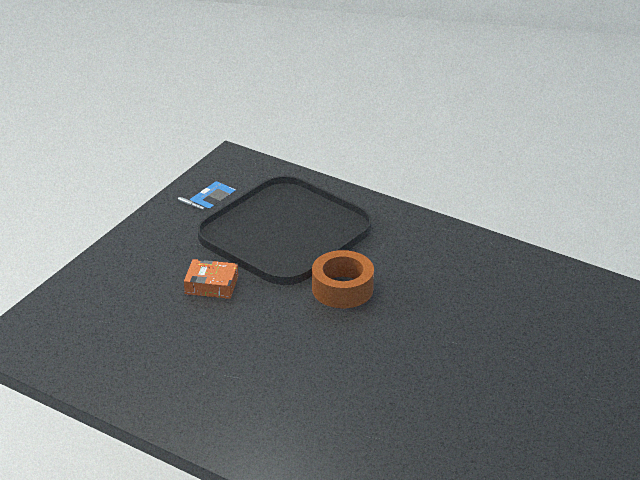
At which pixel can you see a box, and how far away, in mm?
(211, 278), 2426 mm

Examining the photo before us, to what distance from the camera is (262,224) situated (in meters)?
2.62

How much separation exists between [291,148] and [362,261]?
7.036 feet

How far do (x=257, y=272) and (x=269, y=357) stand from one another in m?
0.23

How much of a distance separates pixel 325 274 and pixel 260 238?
188 millimetres

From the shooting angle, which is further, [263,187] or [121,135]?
[121,135]

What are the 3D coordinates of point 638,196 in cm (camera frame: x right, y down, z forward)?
(105.4, -14.4, 431.1)

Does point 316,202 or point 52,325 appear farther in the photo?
point 316,202

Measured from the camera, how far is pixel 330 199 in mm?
2682

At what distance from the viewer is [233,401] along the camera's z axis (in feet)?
7.23

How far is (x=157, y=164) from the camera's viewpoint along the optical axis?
14.643 feet

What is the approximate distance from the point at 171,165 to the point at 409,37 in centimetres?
128.4

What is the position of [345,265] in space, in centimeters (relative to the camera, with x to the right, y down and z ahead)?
(4.8, 4.8, 246.6)

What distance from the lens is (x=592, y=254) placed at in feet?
13.29

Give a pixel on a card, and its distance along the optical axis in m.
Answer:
(212, 194), 2.705 m

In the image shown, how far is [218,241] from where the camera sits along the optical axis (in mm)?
2568

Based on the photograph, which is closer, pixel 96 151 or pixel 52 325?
pixel 52 325

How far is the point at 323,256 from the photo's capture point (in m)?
2.45

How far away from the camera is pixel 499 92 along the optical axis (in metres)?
4.87
